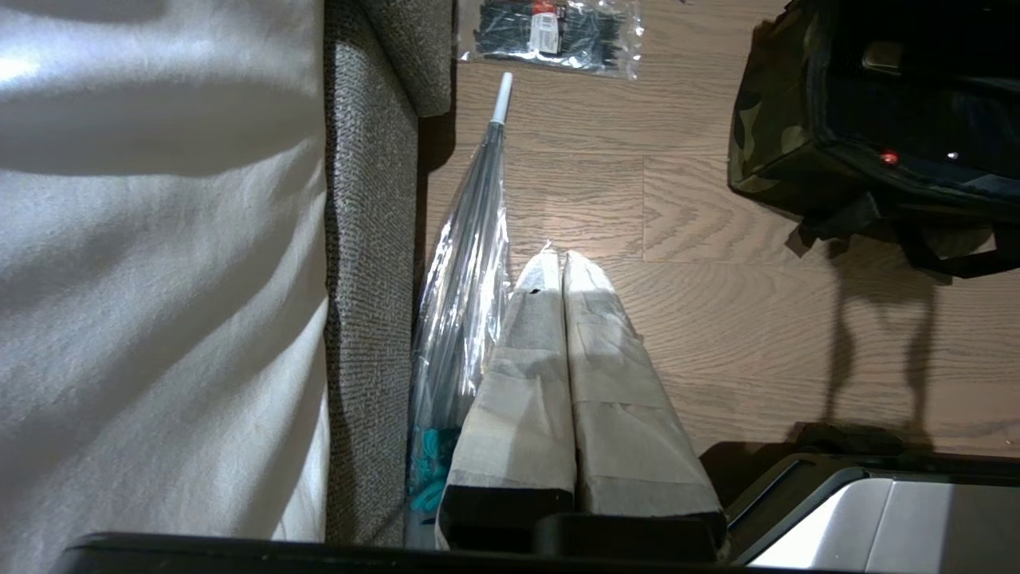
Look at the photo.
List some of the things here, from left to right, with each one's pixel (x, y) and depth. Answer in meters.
white blanket: [162, 293]; 0.161 m
gray fabric sofa: [386, 64]; 0.386 m
clear plastic umbrella: [465, 291]; 0.599 m
camouflage bag: [899, 119]; 0.463 m

